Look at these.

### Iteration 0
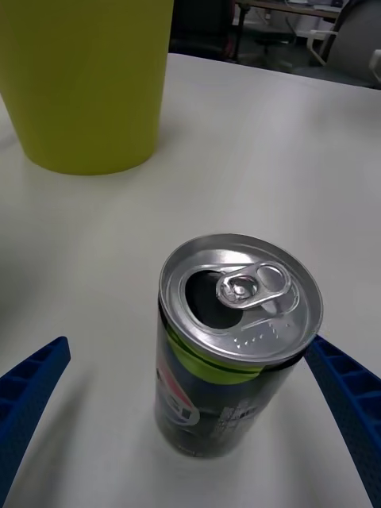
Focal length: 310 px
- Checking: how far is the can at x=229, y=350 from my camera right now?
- Maybe 8.6 cm.

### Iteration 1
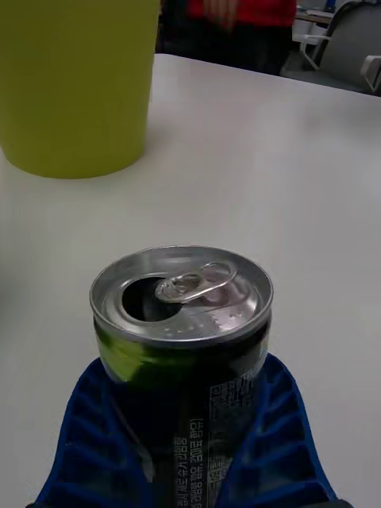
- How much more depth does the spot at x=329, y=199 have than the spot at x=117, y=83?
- I'd say 7.1 cm.
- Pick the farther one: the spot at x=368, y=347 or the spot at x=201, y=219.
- That's the spot at x=201, y=219.

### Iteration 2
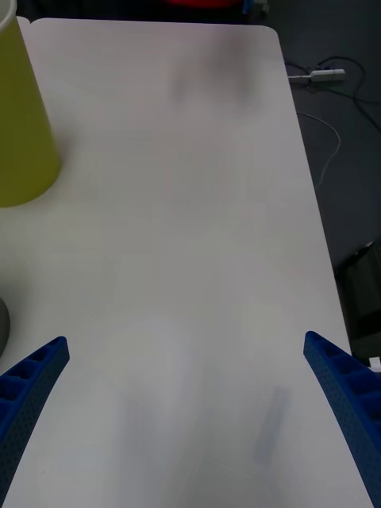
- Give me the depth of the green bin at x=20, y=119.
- It's 38.7 cm away.
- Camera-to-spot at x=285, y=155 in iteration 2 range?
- That's 55.4 cm.
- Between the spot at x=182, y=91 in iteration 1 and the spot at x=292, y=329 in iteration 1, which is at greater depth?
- Probably the spot at x=182, y=91 in iteration 1.
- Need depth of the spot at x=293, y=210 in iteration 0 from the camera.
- 31.8 cm or so.
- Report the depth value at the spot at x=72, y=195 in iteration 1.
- Approximately 29.3 cm.
